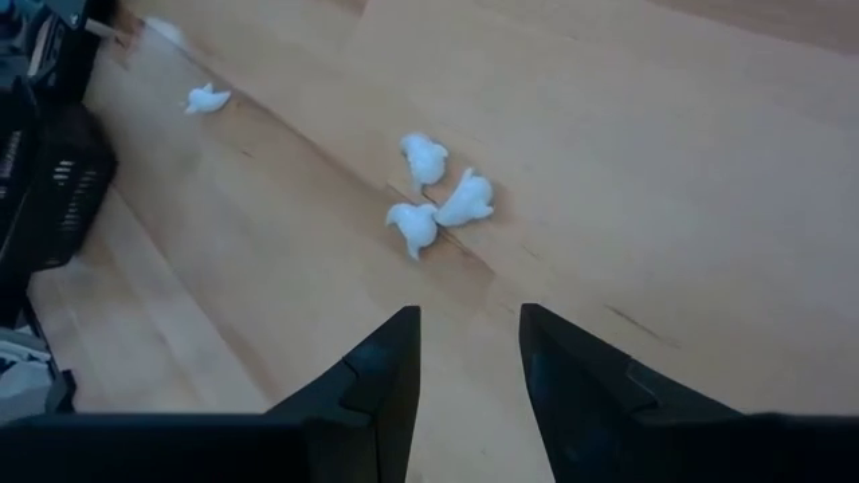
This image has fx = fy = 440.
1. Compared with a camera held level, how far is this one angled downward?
56 deg.
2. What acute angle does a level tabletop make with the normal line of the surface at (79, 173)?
6 deg.
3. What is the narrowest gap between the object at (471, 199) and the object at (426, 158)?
0.4 inches.
